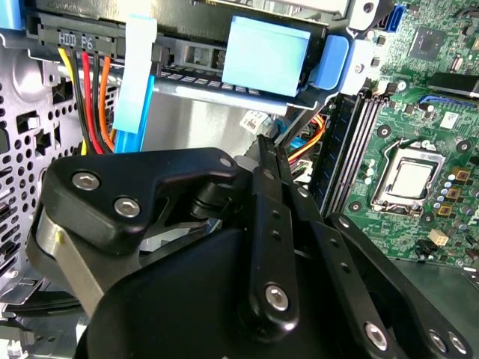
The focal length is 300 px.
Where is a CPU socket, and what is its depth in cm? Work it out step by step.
Location: (413, 167)
Endpoints: (399, 214), (418, 141)
Size in pixels = sqrt((418 - 399)^2 + (214 - 141)^2) = 75 px
Real size: about 7.1 cm
Distance from the camera = focal length * real size / size in pixels = 300 * 7.1 / 75 = 28.4 cm
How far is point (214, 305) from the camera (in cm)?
6.5
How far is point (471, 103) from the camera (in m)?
0.243
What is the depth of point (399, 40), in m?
0.223
